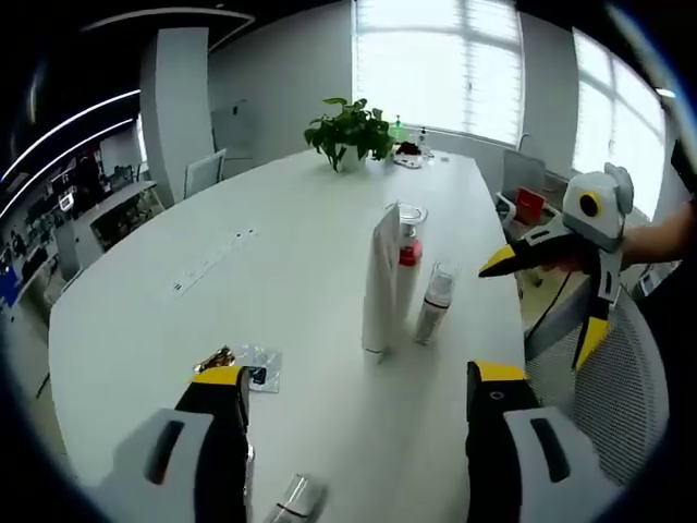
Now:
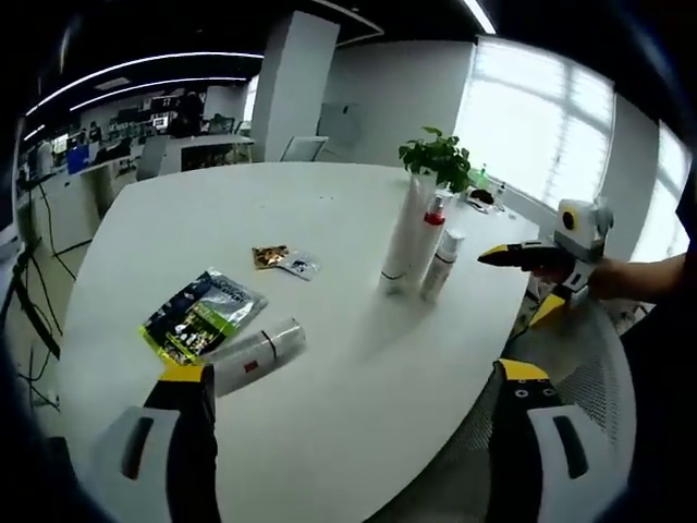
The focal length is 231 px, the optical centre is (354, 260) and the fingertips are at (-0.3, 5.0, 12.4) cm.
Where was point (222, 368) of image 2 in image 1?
out of view
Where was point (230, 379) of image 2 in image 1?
out of view
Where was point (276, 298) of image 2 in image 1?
[256, 439]
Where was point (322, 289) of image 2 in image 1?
[300, 398]
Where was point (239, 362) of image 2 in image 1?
out of view
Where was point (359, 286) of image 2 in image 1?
[340, 369]
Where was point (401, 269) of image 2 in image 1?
[386, 336]
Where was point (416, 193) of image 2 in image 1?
[381, 241]
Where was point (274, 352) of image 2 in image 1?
[300, 515]
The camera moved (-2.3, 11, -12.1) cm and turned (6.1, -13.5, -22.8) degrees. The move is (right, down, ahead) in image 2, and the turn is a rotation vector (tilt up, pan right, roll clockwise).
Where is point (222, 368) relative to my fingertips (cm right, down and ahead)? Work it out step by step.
In image 1: out of view, so can't triangulate
Estimated depth ≈ 17.6 cm
Right of the camera ≈ -12.5 cm
Down from the camera ≈ 10.3 cm
From the fingertips = (right, down, depth) − fingertips = (-12.5, 10.3, 17.6) − (-0.3, 5.0, 12.4) = (-12.2, 5.3, 5.2) cm
Between the fingers? no
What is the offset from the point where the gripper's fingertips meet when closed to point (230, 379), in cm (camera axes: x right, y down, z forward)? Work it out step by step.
In image 1: out of view, so can't triangulate
Estimated depth ≈ 18.0 cm
Right of the camera ≈ -12.1 cm
Down from the camera ≈ 11.6 cm
From the fingertips = (right, down, depth) − fingertips = (-12.1, 11.6, 18.0) − (-0.3, 5.0, 12.4) = (-11.8, 6.6, 5.6) cm
Between the fingers? no
